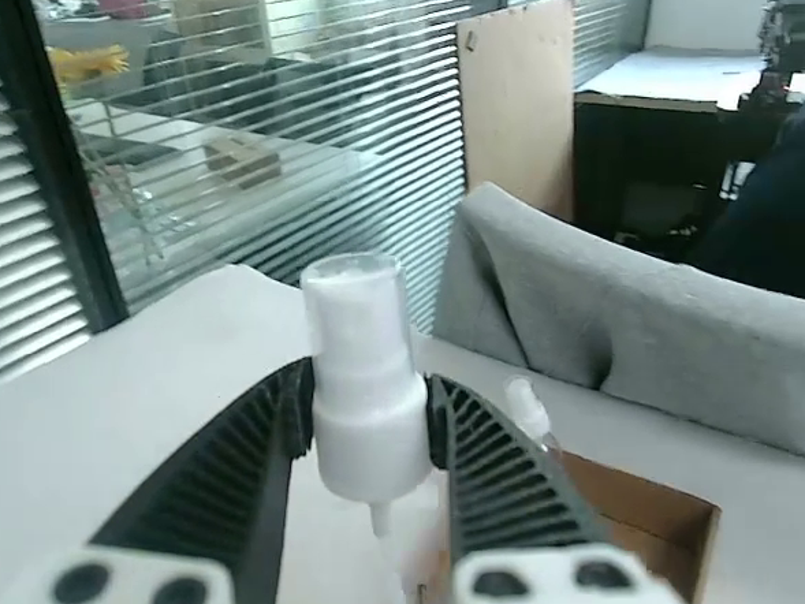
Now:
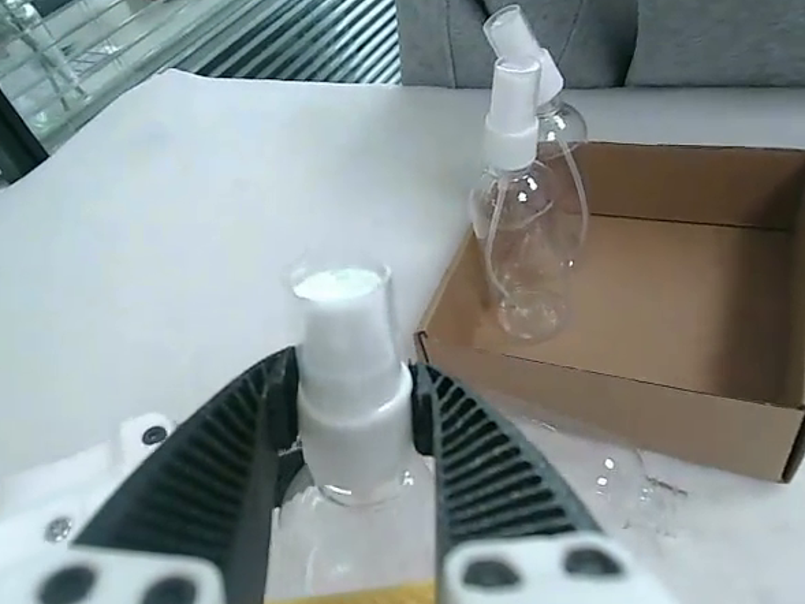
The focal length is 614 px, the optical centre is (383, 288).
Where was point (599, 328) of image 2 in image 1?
hidden
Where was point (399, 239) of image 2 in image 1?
hidden
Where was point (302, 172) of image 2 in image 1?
hidden
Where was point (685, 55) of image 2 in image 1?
[642, 392]
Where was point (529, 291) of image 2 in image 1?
hidden
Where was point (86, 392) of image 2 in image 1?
hidden
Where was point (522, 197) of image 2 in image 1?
hidden
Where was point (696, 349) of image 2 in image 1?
out of view
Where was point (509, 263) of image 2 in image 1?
hidden
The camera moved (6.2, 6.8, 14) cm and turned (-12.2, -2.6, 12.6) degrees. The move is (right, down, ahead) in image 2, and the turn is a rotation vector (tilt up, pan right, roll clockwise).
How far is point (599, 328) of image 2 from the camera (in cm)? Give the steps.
Same point in image 1: hidden, so can't triangulate
Depth ≈ 32.1 cm
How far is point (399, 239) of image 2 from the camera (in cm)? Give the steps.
Same point in image 1: hidden, so can't triangulate
Depth ≈ 41.3 cm
